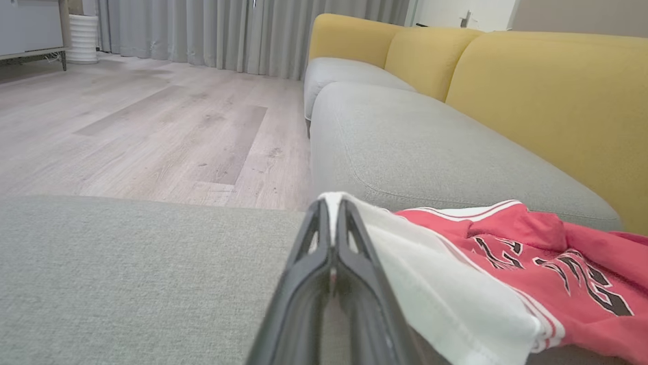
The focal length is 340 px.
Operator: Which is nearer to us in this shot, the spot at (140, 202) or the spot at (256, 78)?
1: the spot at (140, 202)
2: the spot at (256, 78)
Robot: 1
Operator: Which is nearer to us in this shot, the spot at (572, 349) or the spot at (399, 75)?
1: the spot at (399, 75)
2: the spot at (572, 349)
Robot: 2
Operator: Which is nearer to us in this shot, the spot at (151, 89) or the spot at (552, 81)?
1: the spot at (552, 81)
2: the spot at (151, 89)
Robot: 1
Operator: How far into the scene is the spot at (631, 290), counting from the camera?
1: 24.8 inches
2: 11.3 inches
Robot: 2
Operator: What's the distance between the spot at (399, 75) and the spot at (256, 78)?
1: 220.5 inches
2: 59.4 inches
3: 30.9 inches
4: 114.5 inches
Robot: 2
